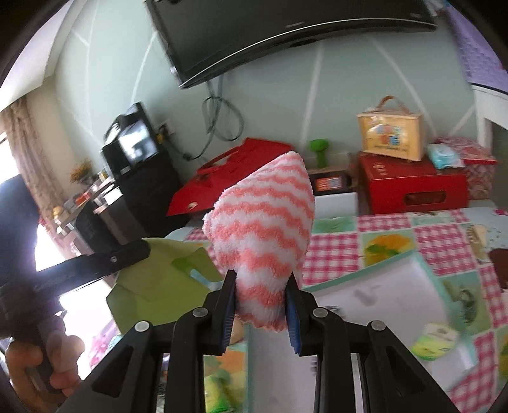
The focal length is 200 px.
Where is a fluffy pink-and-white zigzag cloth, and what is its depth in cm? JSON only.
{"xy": [258, 227], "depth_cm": 11.1}
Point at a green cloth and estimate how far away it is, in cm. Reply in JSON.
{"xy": [156, 290], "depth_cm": 15.7}
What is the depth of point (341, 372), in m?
0.044
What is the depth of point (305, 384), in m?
0.184
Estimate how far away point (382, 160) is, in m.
0.492
